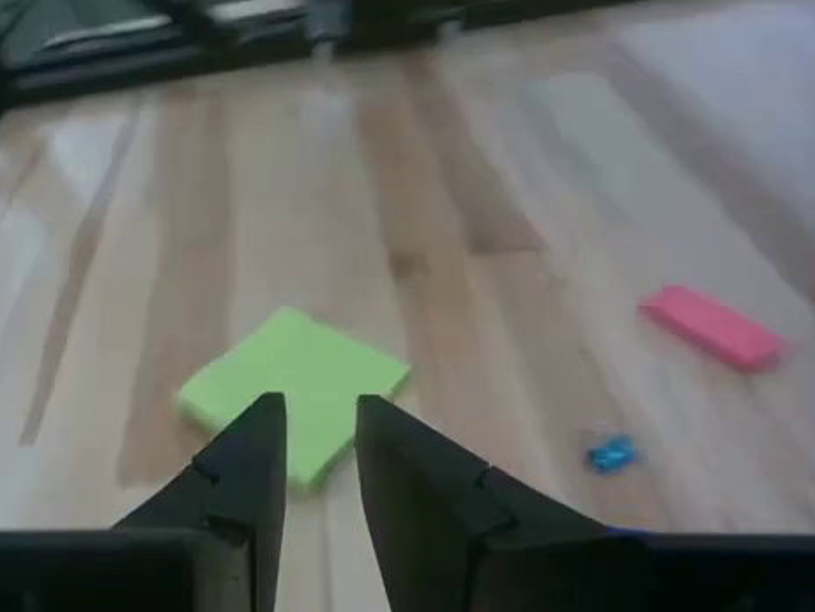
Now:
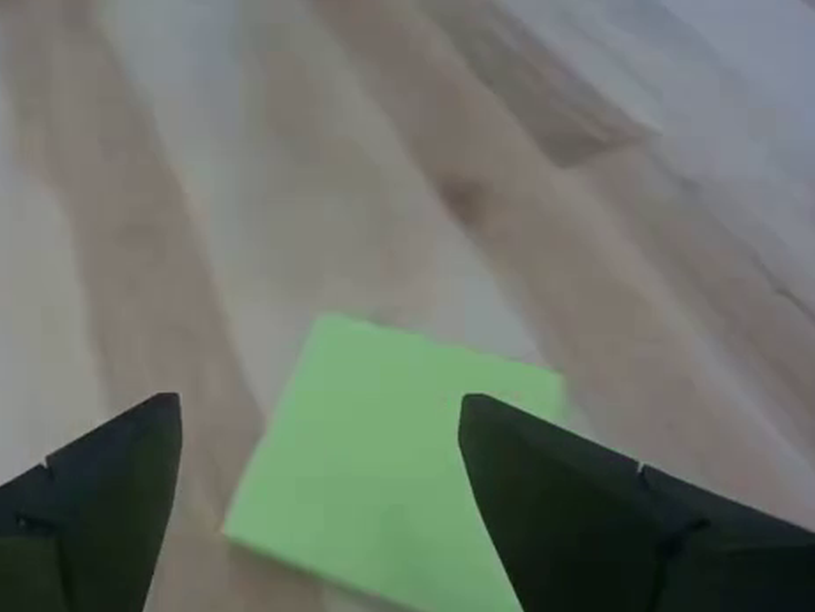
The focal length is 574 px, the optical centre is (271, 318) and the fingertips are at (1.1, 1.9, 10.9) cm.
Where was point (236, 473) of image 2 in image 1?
[198, 366]
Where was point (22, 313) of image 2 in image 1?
[116, 282]
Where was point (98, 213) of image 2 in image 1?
[181, 234]
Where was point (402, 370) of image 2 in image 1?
[314, 343]
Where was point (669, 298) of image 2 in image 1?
[506, 341]
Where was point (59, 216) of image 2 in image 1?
[158, 232]
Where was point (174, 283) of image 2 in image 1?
[208, 278]
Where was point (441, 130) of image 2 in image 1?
[407, 221]
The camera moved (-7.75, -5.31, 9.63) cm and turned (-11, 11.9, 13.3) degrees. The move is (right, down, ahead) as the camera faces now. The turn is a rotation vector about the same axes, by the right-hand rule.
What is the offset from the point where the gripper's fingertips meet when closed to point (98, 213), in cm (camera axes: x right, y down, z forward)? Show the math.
In image 1: (181, 234)
Lens distortion: small
Without the rotation = (181, 234) rotated by (11, -11.9, -13.3) degrees = (13, 149)
Shift in x = 13 - 98 = -85 px
Pixels from centre = 13 - 271 = -258 px
Depth = (focal length * move right - pixels from centre * move ahead) / shift = (574 * (-7.75) - (-258) * 9.63) / (-85) = (-4448.5 - (-2484.54)) / (-85) = -1963.96 / (-85) = 23.1 cm
Right of the camera = (x - centre x) * depth / focal length = (98 - 271) * 23.1 / 574 = -7.0 cm
Down from the camera = (y - centre y) * depth / focal length = (213 - 318) * 23.1 / 574 = -4.2 cm
Offset = (right, down, depth) - fingertips = (-7.0, -4.2, 23.1) - (1.1, 1.9, 10.9) = (-8.1, -6.1, 12.2) cm
Between the fingers? no
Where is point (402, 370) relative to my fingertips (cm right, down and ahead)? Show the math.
In image 1: (314, 343)
Lens distortion: small
Without the rotation = (314, 343) rotated by (11, -11.9, -13.3) degrees = (186, 236)
Shift in x = 186 - 402 = -216 px
Pixels from centre = 186 - 271 = -85 px
Depth = (focal length * move right - pixels from centre * move ahead) / shift = (574 * (-7.75) - (-85) * 9.63) / (-216) = (-4448.5 - (-818.55)) / (-216) = -3629.95 / (-216) = 16.8 cm
Right of the camera = (x - centre x) * depth / focal length = (402 - 271) * 16.8 / 574 = 3.8 cm
Down from the camera = (y - centre y) * depth / focal length = (370 - 318) * 16.8 / 574 = 1.5 cm
Offset = (right, down, depth) - fingertips = (3.8, 1.5, 16.8) - (1.1, 1.9, 10.9) = (2.7, -0.4, 5.9) cm
Between the fingers? no
